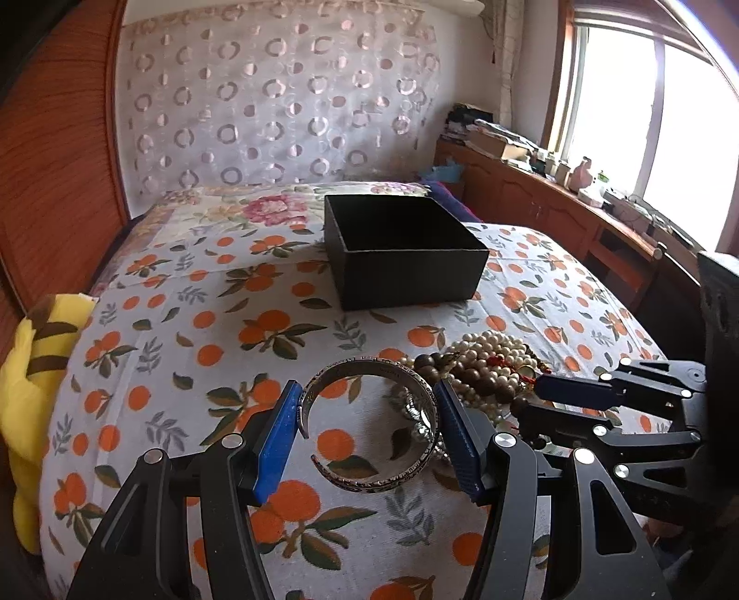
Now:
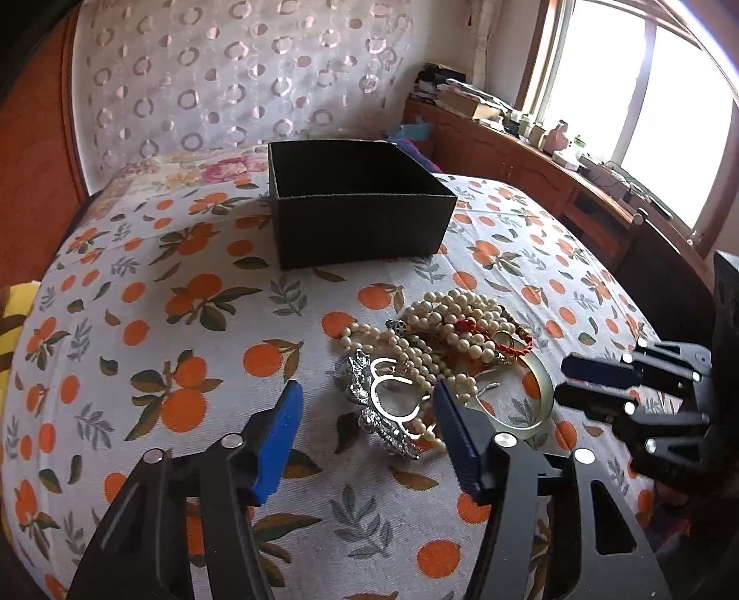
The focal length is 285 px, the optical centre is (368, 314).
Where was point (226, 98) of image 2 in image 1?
[264, 134]
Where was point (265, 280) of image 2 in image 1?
[329, 319]
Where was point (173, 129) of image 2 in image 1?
[213, 162]
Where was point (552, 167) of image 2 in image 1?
[577, 206]
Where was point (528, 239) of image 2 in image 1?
[552, 284]
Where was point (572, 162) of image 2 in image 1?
[596, 199]
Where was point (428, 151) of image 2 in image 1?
[459, 192]
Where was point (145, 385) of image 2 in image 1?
[222, 400]
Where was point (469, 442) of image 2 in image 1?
on the gripper
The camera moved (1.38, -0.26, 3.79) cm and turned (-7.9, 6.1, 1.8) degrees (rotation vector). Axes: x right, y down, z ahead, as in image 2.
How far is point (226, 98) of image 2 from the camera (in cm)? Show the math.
Same point in image 1: (264, 134)
Lens distortion: too large to triangulate
Estimated depth ≈ 127.6 cm
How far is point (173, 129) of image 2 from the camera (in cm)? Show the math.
Same point in image 1: (213, 162)
Lens distortion: too large to triangulate
Estimated depth ≈ 125.1 cm
